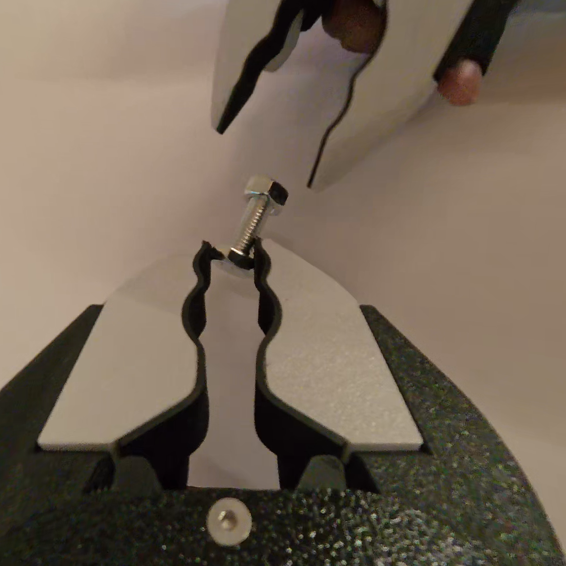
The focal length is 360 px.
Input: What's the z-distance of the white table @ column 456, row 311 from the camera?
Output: 16.7 cm.
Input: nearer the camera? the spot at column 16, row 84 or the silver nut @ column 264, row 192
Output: The silver nut @ column 264, row 192.
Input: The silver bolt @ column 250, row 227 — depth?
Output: 13.4 cm.
